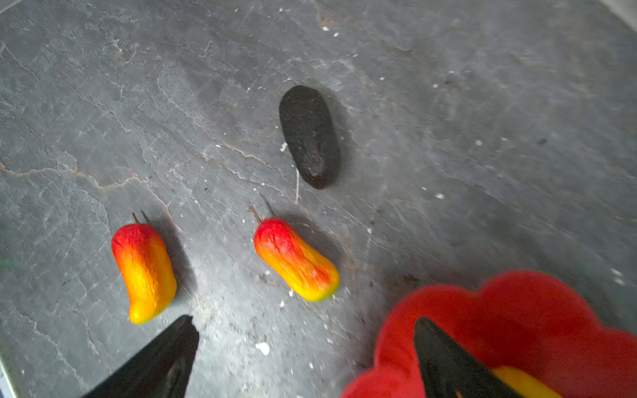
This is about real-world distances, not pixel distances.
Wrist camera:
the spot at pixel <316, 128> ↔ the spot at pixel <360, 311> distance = 16 centimeters
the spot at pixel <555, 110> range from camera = 23 centimeters
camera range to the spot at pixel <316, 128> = 19 centimeters
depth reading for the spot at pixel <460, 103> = 24 centimeters
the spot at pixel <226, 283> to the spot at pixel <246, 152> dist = 12 centimeters
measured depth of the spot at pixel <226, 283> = 21 centimeters
